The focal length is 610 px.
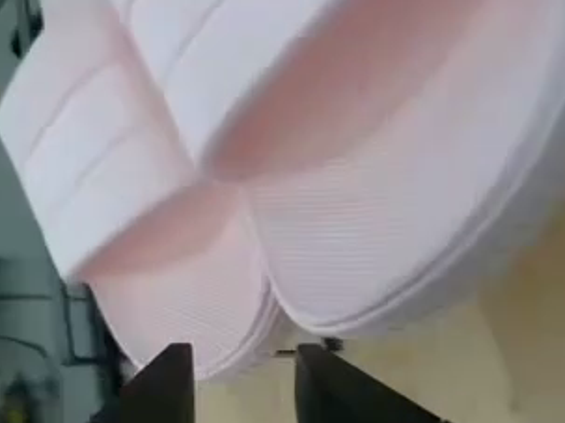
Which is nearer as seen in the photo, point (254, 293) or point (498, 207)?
point (498, 207)

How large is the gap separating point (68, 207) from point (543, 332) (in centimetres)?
21.9

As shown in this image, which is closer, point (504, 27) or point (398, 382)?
point (504, 27)

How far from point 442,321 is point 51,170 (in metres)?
0.213

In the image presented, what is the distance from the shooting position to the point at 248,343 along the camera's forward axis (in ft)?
0.589

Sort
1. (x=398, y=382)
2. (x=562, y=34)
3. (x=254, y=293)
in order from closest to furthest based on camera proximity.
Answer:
(x=562, y=34) < (x=254, y=293) < (x=398, y=382)

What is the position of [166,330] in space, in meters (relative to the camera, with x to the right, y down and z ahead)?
(-0.039, 0.040, 0.199)

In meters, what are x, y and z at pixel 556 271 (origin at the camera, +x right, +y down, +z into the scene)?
(0.121, 0.028, 0.291)

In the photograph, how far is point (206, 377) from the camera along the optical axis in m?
0.188

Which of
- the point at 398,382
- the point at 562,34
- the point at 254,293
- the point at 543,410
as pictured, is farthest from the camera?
the point at 398,382

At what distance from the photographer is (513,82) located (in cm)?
15.6

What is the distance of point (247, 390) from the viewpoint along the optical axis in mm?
401

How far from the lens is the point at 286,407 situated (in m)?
0.378

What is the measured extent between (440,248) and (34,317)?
92.30 inches

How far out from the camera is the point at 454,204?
159 millimetres

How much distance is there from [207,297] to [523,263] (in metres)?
0.175

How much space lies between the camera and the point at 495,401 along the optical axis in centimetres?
30.0

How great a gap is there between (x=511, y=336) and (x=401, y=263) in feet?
0.537

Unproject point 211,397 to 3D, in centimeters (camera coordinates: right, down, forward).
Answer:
(-5.1, 13.4, 42.2)

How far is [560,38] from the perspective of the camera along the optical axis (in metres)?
0.151

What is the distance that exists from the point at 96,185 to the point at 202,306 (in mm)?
51

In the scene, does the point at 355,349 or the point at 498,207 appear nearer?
the point at 498,207

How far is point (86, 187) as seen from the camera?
0.189 metres
